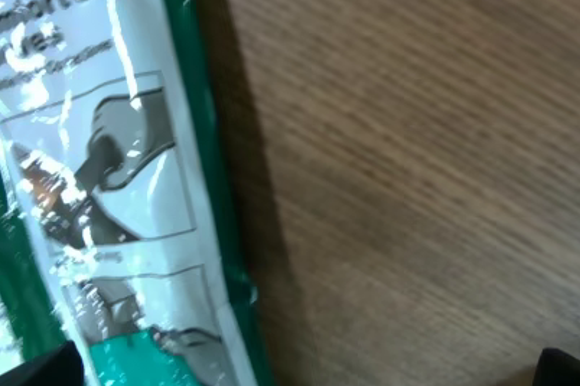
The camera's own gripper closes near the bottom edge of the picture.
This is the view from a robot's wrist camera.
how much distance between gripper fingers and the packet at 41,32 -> 99mm
